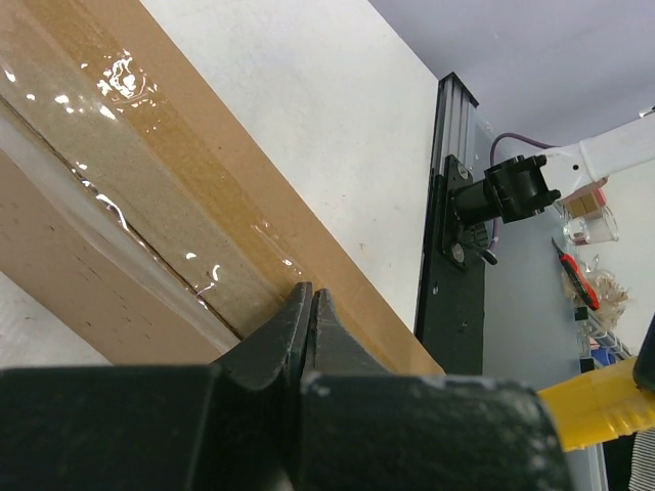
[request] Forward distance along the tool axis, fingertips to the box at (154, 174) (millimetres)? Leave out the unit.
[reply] 19
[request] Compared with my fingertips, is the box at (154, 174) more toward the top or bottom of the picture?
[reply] top
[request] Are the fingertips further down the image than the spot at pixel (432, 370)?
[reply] no
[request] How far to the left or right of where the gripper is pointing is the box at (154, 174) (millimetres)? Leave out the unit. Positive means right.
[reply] -51
